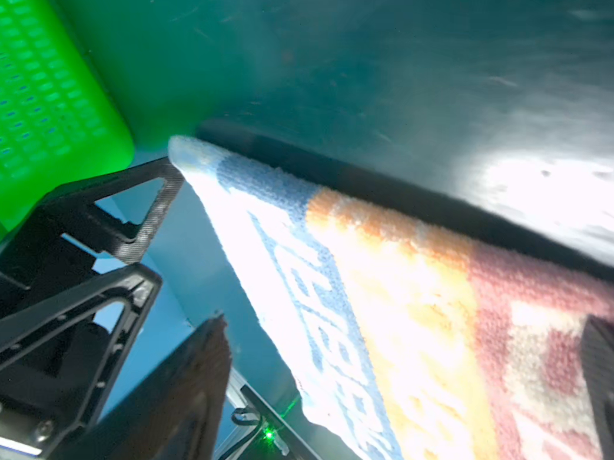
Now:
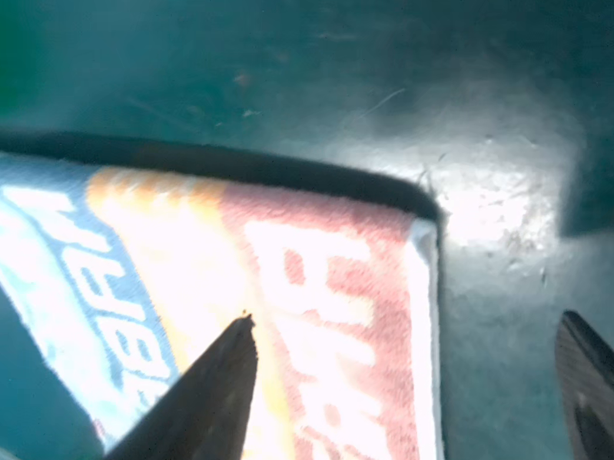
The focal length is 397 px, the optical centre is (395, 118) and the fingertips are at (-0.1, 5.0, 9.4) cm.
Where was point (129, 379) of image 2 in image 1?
[329, 369]
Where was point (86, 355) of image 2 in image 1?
[291, 331]
